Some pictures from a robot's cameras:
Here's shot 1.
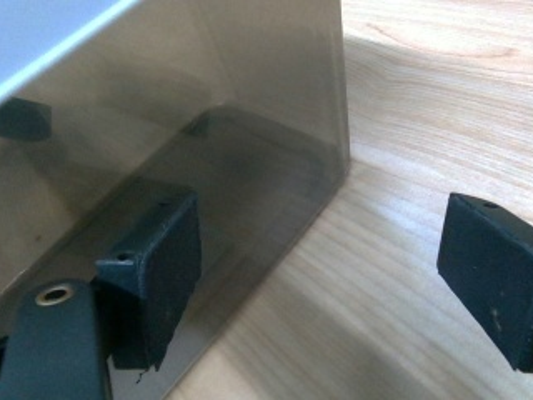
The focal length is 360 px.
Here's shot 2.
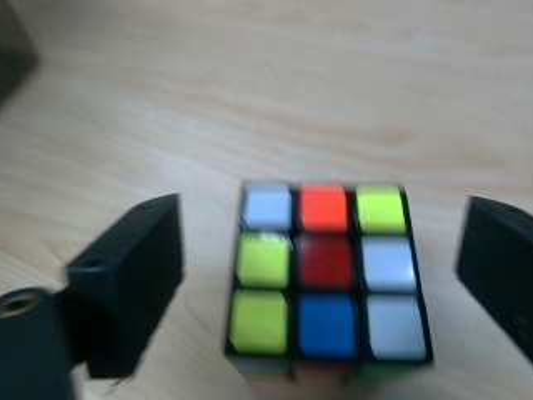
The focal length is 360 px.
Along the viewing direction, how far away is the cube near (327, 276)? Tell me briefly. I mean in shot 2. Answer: I'd estimate 4.1in.
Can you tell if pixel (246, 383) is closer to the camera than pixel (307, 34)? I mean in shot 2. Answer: Yes.
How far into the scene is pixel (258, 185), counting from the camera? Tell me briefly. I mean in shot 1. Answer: 5.3in from the camera.
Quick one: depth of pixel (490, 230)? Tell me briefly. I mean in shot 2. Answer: Somewhere near 3.0in.
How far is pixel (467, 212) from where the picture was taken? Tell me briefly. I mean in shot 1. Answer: 3.4in or so.
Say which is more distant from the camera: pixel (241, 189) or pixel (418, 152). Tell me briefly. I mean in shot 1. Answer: Probably pixel (418, 152).
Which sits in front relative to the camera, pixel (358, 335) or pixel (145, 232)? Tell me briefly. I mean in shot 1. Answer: Pixel (145, 232), by the look of it.
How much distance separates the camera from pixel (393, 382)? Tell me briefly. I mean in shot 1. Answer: It's roughly 4.7in from the lens.
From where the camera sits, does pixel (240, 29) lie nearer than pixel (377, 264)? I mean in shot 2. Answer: No.
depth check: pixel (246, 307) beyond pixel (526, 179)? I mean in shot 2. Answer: No.
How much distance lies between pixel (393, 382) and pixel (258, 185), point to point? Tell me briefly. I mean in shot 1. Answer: About 3.2in apart.
